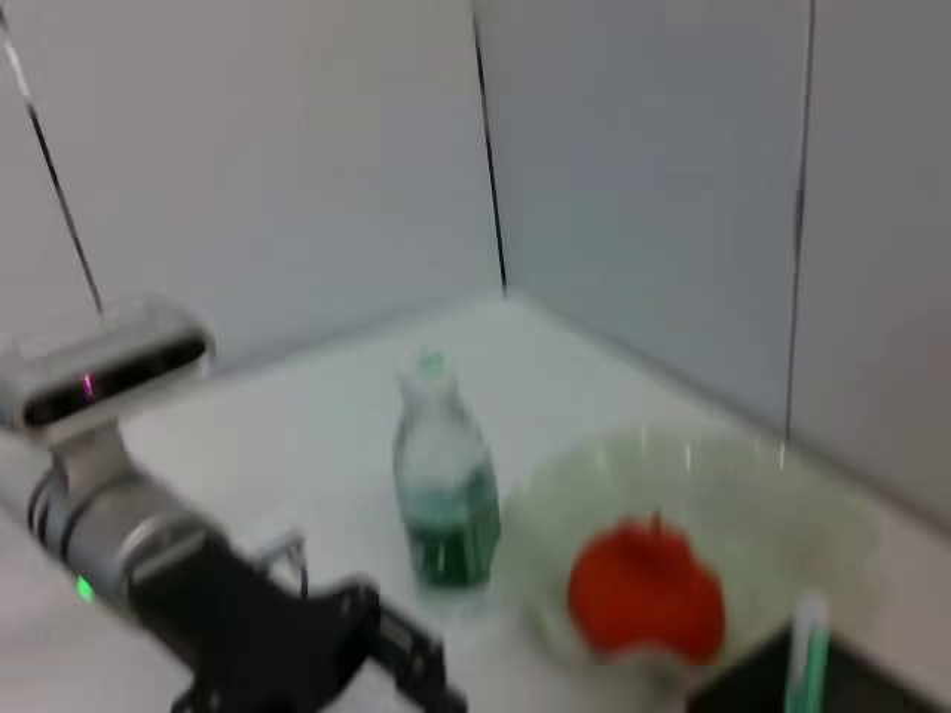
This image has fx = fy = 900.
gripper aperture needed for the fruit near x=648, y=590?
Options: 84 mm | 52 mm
84 mm

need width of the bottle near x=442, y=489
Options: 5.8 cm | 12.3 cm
5.8 cm

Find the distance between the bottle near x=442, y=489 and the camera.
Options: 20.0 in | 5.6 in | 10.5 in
20.0 in

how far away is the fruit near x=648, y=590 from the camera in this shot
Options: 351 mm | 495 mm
495 mm

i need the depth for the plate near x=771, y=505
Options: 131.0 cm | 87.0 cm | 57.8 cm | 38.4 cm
57.8 cm

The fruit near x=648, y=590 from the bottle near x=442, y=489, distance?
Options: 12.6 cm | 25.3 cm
12.6 cm

